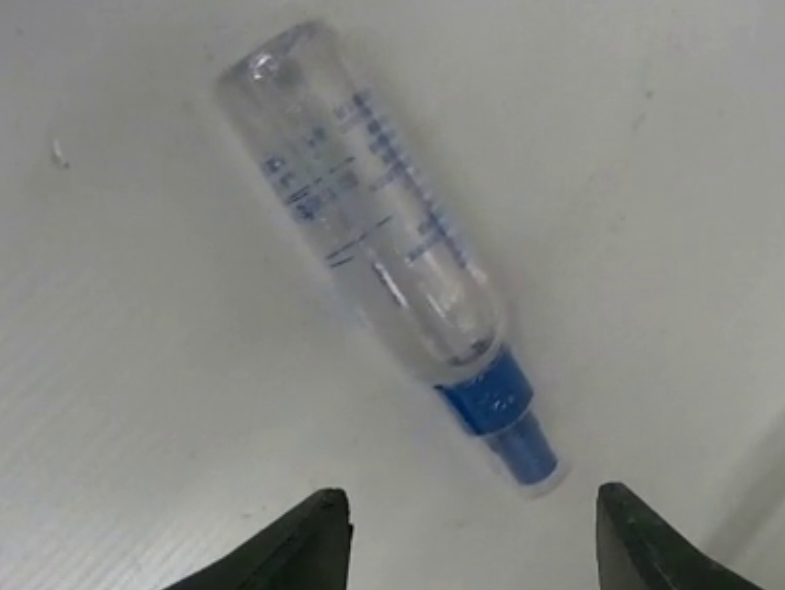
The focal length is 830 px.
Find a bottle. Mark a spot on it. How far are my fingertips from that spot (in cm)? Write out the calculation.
Where the fingertips would meet: pixel (472, 508), depth ≈ 14.9 cm
Bottle: pixel (309, 120), depth ≈ 18.7 cm
Ahead = object depth - fingertip depth = 18.7 - 14.9 = 3.8 cm
Right of the fingertips ≈ -3.8 cm
Down from the fingertips ≈ -8.3 cm
Distance = √(ahead² + right² + down²) = √(3.8² + (-3.8)² + (-8.3)²) = 9.9 cm
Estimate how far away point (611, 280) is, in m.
0.251
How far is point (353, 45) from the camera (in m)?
0.208
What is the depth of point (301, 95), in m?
0.184
